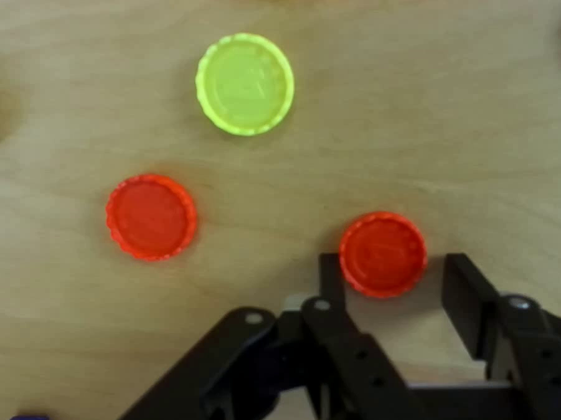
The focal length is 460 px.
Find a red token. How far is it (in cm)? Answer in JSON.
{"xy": [383, 254], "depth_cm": 16.7}
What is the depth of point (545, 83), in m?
0.153
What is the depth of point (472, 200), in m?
0.165
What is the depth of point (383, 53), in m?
0.153
